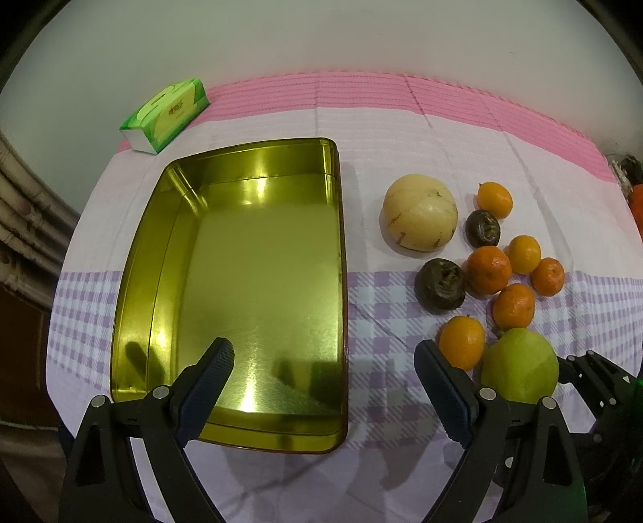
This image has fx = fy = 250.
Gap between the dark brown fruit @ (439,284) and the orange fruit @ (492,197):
8 centimeters
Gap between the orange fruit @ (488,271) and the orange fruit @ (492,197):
6 centimeters
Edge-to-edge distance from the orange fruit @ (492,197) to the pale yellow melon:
6 centimeters
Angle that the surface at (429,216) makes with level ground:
29°
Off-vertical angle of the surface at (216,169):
2°
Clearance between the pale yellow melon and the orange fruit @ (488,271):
2 centimeters
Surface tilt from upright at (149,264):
2°
